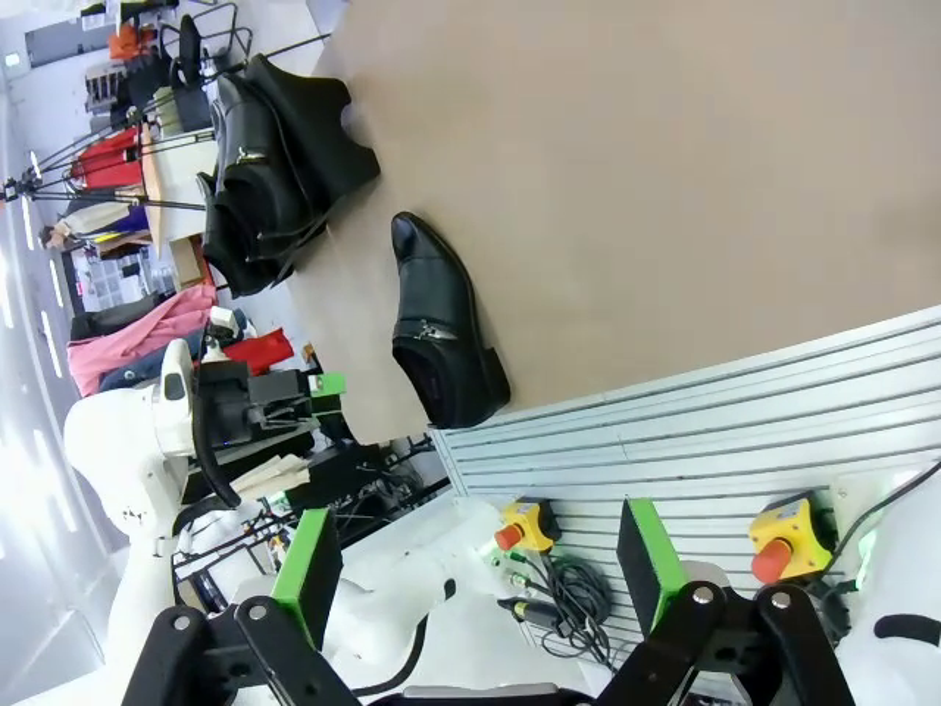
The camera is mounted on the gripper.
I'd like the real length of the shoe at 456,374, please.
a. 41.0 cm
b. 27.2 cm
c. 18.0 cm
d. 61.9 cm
b

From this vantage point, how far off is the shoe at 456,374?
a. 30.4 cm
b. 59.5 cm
b

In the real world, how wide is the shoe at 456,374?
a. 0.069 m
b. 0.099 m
b

